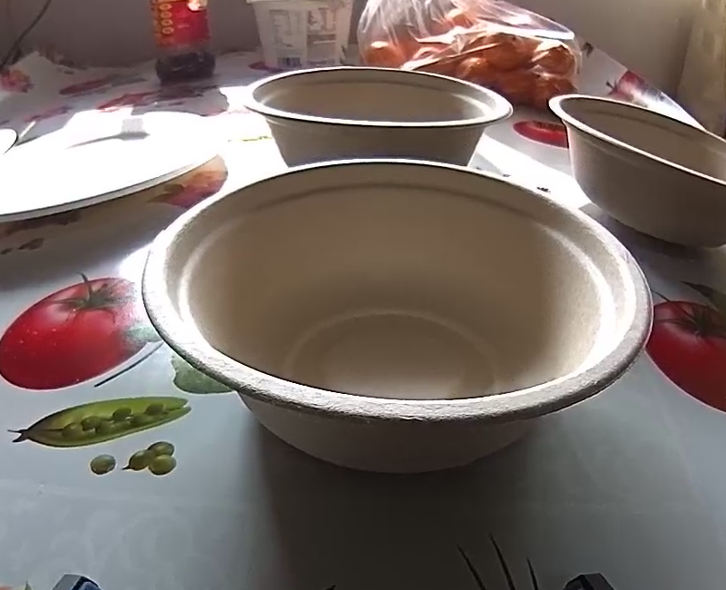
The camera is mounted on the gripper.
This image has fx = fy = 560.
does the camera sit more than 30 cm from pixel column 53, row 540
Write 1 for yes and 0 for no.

0

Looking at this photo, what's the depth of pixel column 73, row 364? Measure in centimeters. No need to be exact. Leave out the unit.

18

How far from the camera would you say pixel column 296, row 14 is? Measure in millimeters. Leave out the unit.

519

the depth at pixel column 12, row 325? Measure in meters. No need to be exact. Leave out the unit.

0.20

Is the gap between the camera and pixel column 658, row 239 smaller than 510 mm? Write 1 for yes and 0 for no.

1

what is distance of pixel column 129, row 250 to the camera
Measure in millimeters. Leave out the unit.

240

